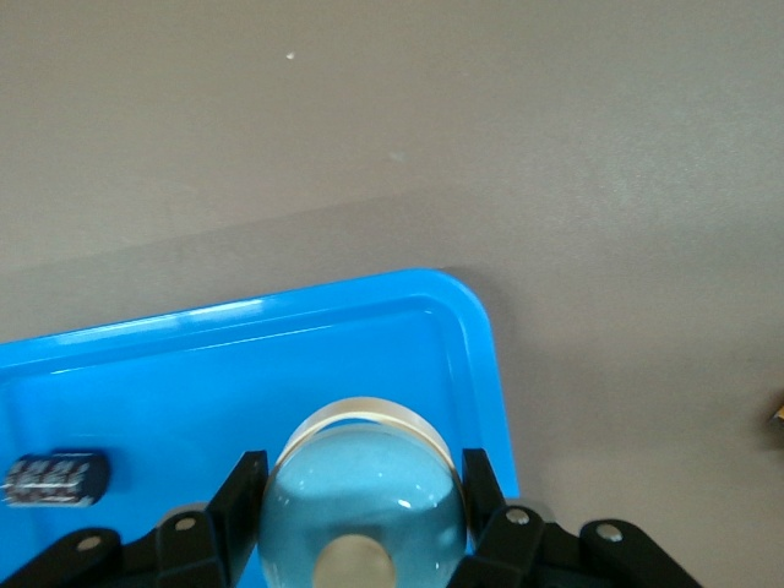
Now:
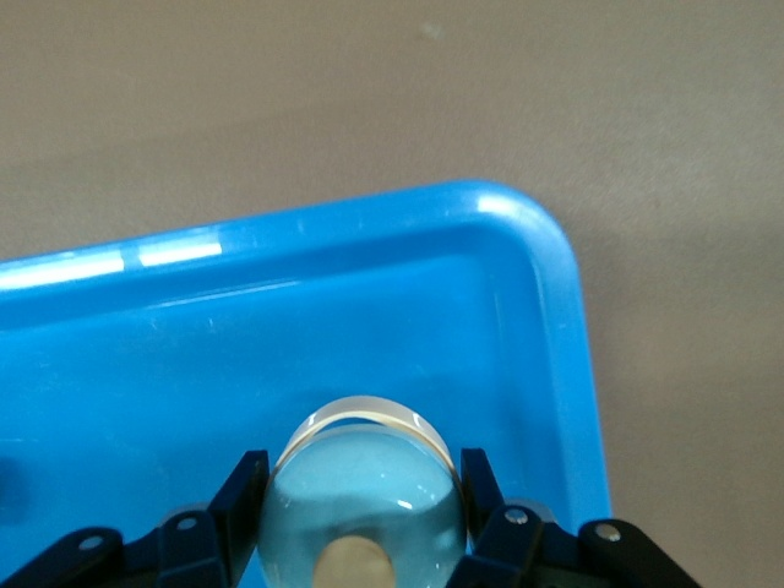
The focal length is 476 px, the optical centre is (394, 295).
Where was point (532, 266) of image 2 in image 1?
[457, 327]
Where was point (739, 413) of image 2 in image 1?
[620, 425]
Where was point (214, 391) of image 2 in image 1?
[243, 408]
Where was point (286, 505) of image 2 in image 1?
moved
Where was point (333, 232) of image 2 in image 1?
[322, 305]
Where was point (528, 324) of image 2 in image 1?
[458, 364]
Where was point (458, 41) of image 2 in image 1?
[412, 159]
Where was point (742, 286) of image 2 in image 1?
[621, 333]
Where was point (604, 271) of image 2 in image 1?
[520, 323]
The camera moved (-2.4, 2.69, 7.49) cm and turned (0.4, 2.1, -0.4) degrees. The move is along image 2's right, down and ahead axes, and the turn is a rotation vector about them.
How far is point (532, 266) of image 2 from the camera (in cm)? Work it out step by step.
Same point in image 1: (457, 327)
Lens distortion: small
Corrected for the turn = (457, 327) rotated by (-0.4, -2.1, 0.4) degrees = (439, 331)
Shift in x = 439 - 532 = -93 px
Pixels from centre = 439 - 394 = 45 px
Depth = (focal length × move right - pixels from centre × move ahead) / shift = (476 × (-2.4) - 45 × 7.49) / (-93) = (-1142.4 - 337.05) / (-93) = -1479.45 / (-93) = 15.9 cm
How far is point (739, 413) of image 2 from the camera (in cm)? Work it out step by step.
Same point in image 1: (620, 425)
Lens distortion: small
Corrected for the turn = (620, 425) rotated by (-0.4, -2.1, 0.4) degrees = (598, 428)
Shift in x = 598 - 739 = -141 px
Pixels from centre = 598 - 394 = 204 px
Depth = (focal length × move right - pixels from centre × move ahead) / shift = (476 × (-2.4) - 204 × 7.49) / (-141) = (-1142.4 - 1527.96) / (-141) = -2670.36 / (-141) = 18.9 cm
